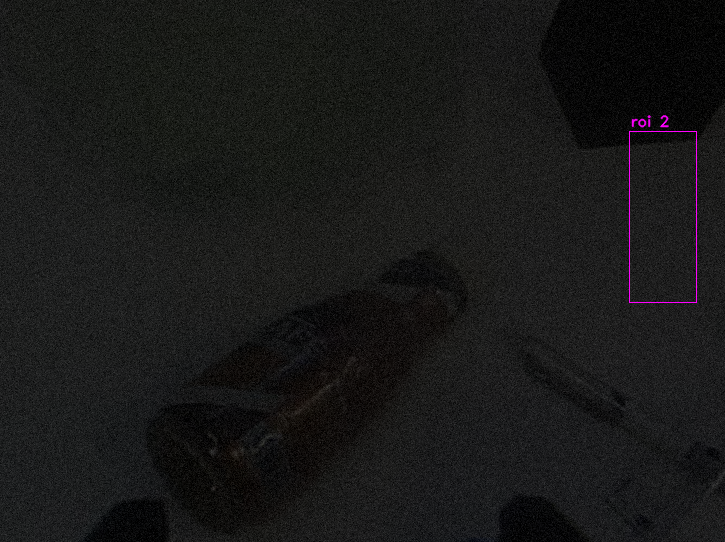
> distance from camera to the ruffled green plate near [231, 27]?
57.4 cm.
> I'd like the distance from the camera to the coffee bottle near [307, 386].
39.4 cm.
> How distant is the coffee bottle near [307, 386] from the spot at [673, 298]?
21.6 cm.
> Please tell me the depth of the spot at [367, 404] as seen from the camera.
41.5 cm.
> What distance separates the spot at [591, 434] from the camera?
47.1 cm.
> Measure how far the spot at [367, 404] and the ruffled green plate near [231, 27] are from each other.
25.3 cm.
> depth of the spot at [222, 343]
46.3 cm.
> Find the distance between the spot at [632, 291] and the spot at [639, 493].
10.7 cm.
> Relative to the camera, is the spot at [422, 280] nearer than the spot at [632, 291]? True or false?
True.
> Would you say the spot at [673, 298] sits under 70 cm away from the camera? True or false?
True.
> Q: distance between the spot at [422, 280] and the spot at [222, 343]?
9.2 cm.
